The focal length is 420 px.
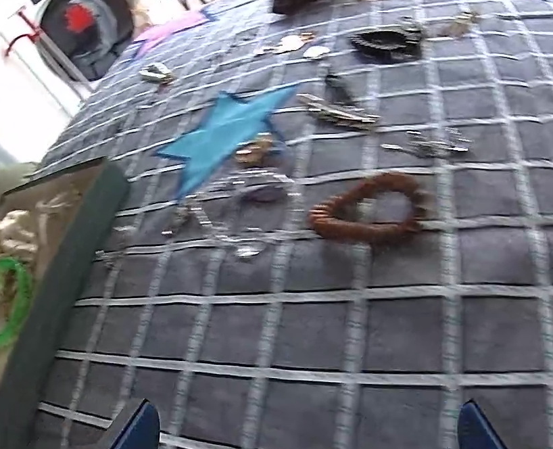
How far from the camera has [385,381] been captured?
0.159 m

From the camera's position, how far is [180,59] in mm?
489

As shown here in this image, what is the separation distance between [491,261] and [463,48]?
0.198 m

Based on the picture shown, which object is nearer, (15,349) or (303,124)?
(15,349)

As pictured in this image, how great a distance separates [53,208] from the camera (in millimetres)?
319

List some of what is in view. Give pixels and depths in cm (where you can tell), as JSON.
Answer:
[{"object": "clear beaded strand", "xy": [244, 219]}, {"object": "black comb clip", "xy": [385, 43], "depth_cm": 31.3}, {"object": "brown beaded bracelet", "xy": [368, 216]}]

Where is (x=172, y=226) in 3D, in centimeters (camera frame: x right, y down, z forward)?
(-7.0, 0.0, 27.8)

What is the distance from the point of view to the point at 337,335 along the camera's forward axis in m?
0.182

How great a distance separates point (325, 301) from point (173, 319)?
90 millimetres

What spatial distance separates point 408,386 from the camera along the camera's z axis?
154 mm

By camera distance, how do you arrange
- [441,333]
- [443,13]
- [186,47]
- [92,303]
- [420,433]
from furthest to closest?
[186,47], [443,13], [92,303], [441,333], [420,433]

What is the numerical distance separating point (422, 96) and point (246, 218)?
144 millimetres

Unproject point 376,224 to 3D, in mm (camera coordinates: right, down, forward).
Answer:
(52, 0, 212)

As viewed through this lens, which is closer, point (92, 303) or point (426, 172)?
point (426, 172)

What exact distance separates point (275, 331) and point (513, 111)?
0.195m

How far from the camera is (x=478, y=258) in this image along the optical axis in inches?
6.91

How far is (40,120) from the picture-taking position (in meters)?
1.185

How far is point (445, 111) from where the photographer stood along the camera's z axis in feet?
0.803
